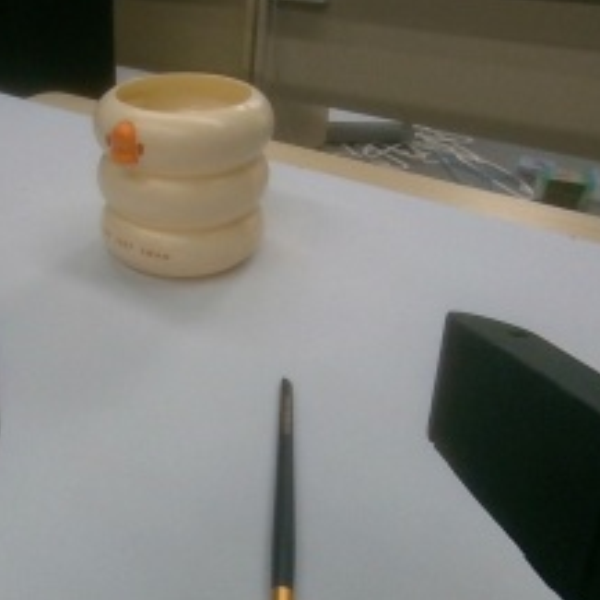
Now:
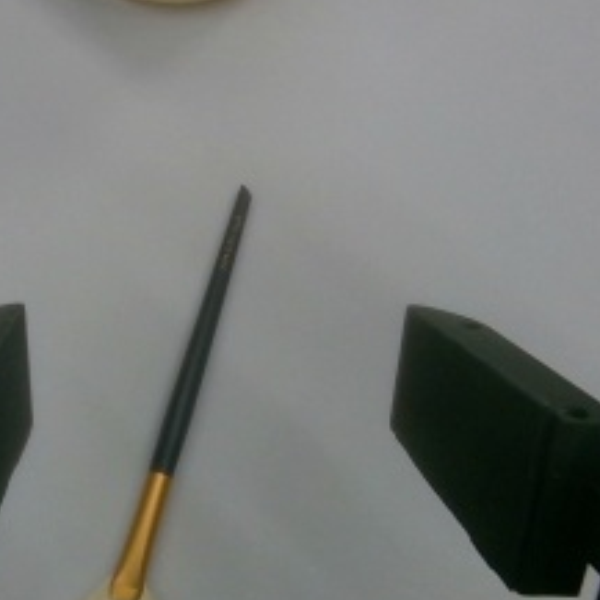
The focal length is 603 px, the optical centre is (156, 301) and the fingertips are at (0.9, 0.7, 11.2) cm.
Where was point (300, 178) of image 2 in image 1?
[326, 367]
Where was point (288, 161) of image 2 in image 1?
[314, 358]
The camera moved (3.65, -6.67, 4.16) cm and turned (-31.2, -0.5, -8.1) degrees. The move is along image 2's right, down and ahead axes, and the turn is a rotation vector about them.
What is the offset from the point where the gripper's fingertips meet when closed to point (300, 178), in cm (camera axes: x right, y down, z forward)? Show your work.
Same point in image 1: (326, 367)
Lens distortion: small
With the camera's turn undone = (326, 367) rotated by (31.2, 0.5, 8.1) degrees = (359, 49)
Shift in y = 49 - 178 = -129 px
Pixels from centre = 49 - 301 = -252 px
Depth = (focal length * move down - pixels from centre * move ahead) / shift = (603 * (-6.67) - (-252) * 4.16) / (-129) = (-4022.01 - (-1048.32)) / (-129) = -2973.69 / (-129) = 23.1 cm
Right of the camera = (x - centre x) * depth / focal length = (300 - 156) * 23.1 / 603 = 5.5 cm
Down from the camera = (y - centre y) * depth / focal length = (178 - 301) * 23.1 / 603 = -4.7 cm
Offset = (right, down, depth) - fingertips = (5.5, -4.7, 23.1) - (0.9, 0.7, 11.2) = (4.6, -5.4, 11.9) cm
If I closed now, would that point be between the fingertips? no
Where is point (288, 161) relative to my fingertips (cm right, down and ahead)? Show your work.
Same point in image 1: (314, 358)
Lens distortion: small
With the camera's turn undone = (314, 358) rotated by (31.2, 0.5, 8.1) degrees = (350, 37)
Shift in y = 37 - 161 = -124 px
Pixels from centre = 37 - 301 = -264 px
Depth = (focal length * move down - pixels from centre * move ahead) / shift = (603 * (-6.67) - (-264) * 4.16) / (-124) = (-4022.01 - (-1098.24)) / (-124) = -2923.77 / (-124) = 23.6 cm
Right of the camera = (x - centre x) * depth / focal length = (288 - 156) * 23.6 / 603 = 5.2 cm
Down from the camera = (y - centre y) * depth / focal length = (161 - 301) * 23.6 / 603 = -5.5 cm
Offset = (right, down, depth) - fingertips = (5.2, -5.5, 23.6) - (0.9, 0.7, 11.2) = (4.3, -6.2, 12.4) cm
If I closed now, would that point be between the fingertips? no
